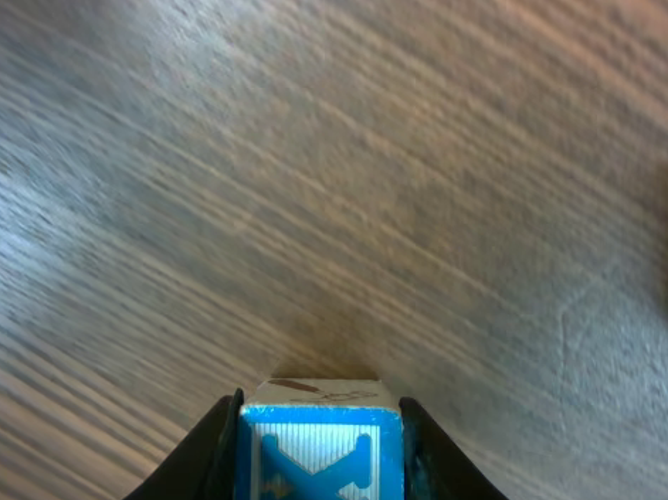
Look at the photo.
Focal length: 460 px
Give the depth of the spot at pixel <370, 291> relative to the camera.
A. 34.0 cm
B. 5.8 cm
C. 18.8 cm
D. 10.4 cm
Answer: D. 10.4 cm
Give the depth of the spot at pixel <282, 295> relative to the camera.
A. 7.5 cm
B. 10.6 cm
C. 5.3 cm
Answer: B. 10.6 cm
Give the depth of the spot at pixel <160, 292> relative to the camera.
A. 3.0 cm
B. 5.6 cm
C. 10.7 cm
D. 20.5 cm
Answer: C. 10.7 cm
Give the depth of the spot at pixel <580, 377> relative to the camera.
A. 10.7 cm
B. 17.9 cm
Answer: A. 10.7 cm
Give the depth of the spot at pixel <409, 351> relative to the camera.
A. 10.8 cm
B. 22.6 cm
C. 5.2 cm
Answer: A. 10.8 cm
